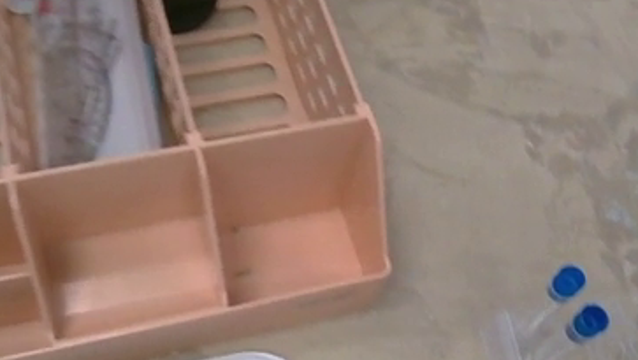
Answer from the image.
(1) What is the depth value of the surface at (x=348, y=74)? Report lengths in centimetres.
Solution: 36.9 cm
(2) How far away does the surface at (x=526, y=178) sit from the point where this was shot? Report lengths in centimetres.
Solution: 45.8 cm
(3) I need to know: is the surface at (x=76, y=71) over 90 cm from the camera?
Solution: No
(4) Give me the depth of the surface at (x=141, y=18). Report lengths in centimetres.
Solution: 42.3 cm
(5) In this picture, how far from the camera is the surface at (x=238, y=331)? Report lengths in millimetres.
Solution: 372 mm
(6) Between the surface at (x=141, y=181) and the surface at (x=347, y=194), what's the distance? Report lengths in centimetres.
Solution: 11.5 cm
